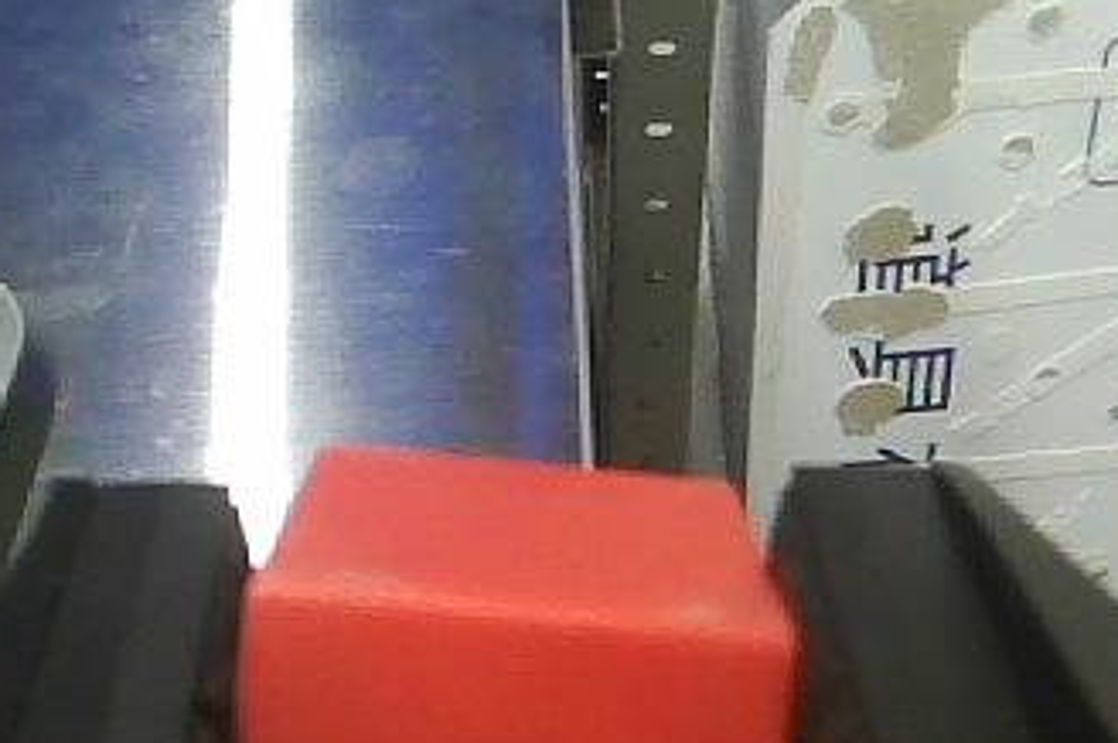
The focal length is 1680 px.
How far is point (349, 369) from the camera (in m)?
0.400
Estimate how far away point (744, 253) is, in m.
1.018
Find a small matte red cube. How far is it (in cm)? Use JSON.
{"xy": [512, 615], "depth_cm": 9.4}
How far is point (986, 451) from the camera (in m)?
1.077
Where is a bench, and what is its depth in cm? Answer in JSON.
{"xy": [103, 52], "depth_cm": 51.0}
